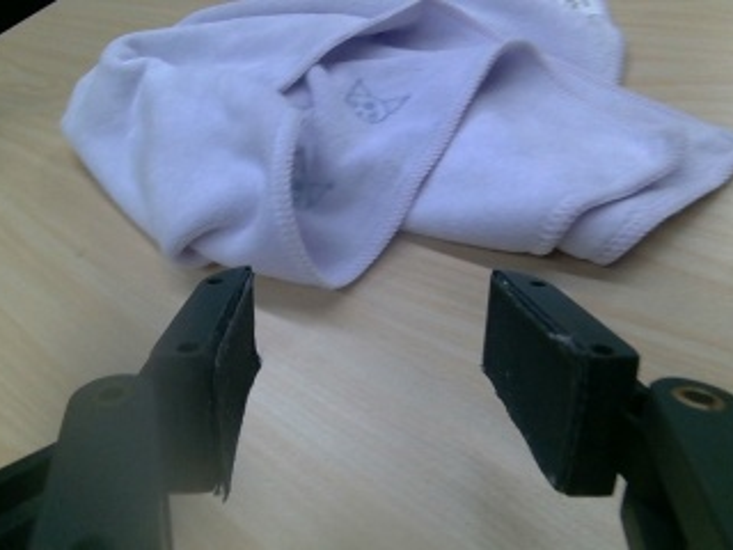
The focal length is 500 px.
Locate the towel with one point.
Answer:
[381,127]

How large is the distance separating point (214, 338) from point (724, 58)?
27.4cm

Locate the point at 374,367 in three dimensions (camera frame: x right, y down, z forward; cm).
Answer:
(0.2, 3.1, 17.0)

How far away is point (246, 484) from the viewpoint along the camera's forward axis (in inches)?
6.11

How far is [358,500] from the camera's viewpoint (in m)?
0.144

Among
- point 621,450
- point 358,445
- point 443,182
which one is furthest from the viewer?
point 443,182

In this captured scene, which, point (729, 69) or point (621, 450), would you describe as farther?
point (729, 69)

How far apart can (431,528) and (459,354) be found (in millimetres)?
55

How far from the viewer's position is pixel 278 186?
0.181 m

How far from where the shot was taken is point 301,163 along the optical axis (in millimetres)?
212

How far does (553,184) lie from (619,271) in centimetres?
3.9

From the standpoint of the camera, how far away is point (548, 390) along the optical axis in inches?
3.09

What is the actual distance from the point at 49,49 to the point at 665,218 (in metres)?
0.512

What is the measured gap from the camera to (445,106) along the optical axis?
0.740 ft

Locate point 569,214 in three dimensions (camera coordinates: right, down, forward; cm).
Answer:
(7.1, -2.1, 18.1)

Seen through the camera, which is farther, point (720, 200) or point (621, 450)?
point (720, 200)

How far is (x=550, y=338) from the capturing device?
0.251 feet

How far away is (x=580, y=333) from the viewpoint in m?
0.076
